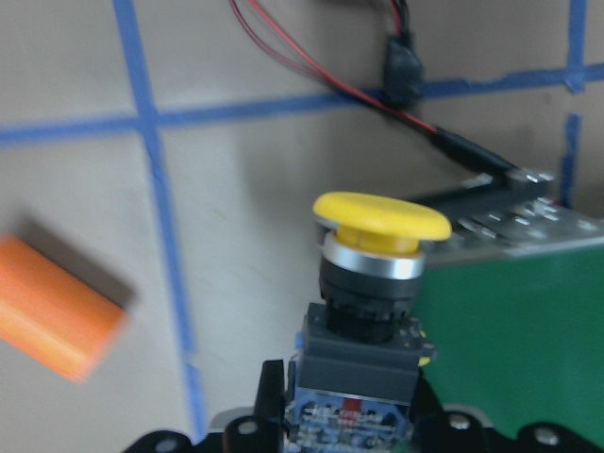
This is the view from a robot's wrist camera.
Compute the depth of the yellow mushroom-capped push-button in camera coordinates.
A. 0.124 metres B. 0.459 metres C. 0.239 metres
A. 0.124 metres
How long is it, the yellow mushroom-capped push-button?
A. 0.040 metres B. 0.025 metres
A. 0.040 metres
